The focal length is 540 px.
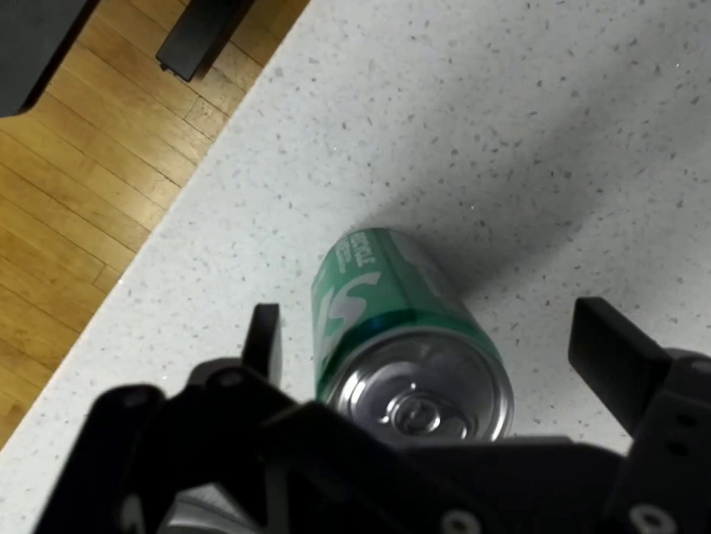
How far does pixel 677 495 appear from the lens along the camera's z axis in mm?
79

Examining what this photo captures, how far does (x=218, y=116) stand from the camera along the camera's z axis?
3.414 ft

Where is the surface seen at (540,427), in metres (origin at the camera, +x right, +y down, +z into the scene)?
(0.093, 0.081, 0.280)

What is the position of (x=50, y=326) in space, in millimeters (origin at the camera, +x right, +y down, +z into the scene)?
(-676, 132, 1167)

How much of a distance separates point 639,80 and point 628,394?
0.150 meters

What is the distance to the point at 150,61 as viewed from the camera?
1.001 meters

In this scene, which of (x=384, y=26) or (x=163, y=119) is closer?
(x=384, y=26)

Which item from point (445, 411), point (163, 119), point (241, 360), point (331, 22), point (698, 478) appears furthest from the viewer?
point (163, 119)

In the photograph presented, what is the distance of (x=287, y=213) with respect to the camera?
0.236m

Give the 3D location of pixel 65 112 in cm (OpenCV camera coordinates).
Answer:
(-56.2, -29.9, 102.2)

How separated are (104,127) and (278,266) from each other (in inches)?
37.51

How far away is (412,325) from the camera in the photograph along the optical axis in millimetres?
148

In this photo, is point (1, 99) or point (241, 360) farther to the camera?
point (1, 99)

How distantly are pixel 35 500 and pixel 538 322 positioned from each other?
0.886 feet

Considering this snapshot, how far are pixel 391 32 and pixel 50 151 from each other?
104.2 centimetres

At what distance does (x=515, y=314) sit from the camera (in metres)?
0.259

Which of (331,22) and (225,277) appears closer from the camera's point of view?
(331,22)

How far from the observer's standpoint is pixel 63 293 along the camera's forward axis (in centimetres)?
114.4

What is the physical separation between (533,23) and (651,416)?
172 mm

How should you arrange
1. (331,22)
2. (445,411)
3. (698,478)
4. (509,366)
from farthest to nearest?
(509,366) > (331,22) > (445,411) > (698,478)

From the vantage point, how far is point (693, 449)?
0.091 metres

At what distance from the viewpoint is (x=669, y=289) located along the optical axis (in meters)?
0.259

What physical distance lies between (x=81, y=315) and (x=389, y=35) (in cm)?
114.8
